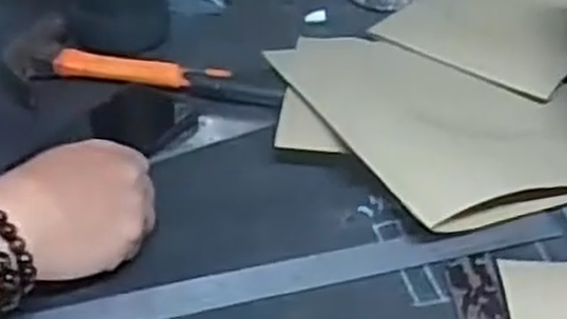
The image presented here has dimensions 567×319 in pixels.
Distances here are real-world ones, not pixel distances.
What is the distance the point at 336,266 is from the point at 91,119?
16.79 inches

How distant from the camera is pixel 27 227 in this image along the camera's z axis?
1.540 feet

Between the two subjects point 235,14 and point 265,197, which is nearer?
point 265,197

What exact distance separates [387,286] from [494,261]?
0.081m

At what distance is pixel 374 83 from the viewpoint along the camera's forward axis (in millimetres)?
695

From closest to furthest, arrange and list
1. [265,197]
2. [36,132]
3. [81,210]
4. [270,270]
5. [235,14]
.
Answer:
[81,210]
[270,270]
[265,197]
[36,132]
[235,14]

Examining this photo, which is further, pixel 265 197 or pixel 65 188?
pixel 265 197

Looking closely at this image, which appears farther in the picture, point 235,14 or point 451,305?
point 235,14

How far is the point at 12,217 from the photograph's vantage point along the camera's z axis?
467 mm

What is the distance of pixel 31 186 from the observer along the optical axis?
0.486m

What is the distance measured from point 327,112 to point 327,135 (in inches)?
1.06

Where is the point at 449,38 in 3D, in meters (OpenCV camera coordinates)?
(0.168, -0.123, 0.788)

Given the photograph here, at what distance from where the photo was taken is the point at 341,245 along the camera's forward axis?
564mm

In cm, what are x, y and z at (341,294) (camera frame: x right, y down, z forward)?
(3.9, 9.0, 52.7)

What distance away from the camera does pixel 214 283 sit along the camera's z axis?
1.739ft

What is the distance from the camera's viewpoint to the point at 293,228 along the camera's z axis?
575mm

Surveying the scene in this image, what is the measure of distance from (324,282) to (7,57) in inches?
15.25

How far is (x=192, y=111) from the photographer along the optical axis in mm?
722

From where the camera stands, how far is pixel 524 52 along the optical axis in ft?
2.534

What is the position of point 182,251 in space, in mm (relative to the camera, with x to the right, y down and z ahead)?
(-69, 63, 547)

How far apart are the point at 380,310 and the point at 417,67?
0.284 metres

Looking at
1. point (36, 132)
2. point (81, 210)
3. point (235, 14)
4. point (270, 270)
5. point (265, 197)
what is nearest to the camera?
point (81, 210)

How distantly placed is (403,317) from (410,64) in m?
0.297
